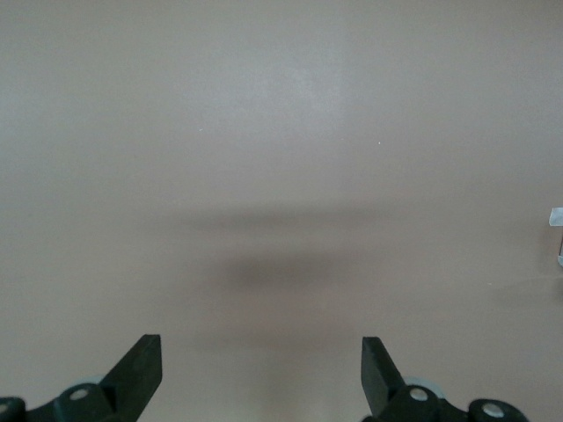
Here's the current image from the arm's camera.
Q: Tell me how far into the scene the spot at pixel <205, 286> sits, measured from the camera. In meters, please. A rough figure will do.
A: approx. 0.57 m
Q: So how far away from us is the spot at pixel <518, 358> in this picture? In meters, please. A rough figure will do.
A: approx. 0.60 m
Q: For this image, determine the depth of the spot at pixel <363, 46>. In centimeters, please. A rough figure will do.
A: approx. 50 cm
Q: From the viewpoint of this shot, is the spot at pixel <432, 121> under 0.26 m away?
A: nope
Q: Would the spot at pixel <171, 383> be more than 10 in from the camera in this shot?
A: yep
